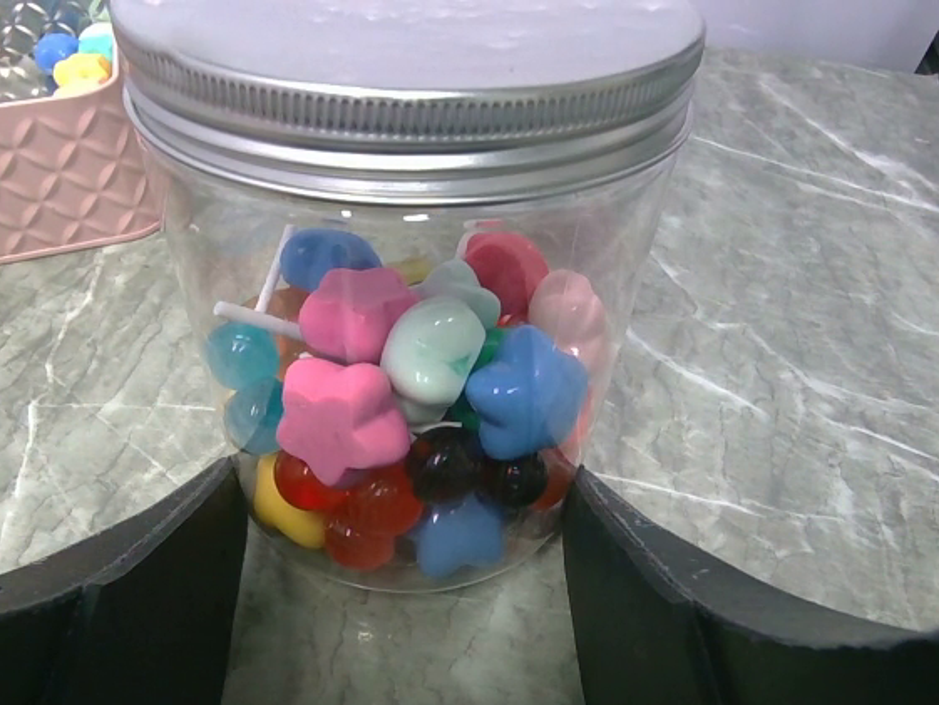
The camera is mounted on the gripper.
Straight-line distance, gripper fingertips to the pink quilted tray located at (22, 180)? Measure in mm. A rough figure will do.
approx 158 millimeters
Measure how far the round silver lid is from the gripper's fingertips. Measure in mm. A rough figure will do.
The fingertips are 97 millimeters from the round silver lid.
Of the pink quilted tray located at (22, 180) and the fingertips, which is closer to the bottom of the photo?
The fingertips are nearer the bottom of the photo than the pink quilted tray located at (22, 180).
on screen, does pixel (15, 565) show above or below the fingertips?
In the camera image, pixel (15, 565) is below the fingertips.
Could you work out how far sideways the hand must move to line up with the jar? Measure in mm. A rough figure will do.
Best guess: 4 millimeters to the right.
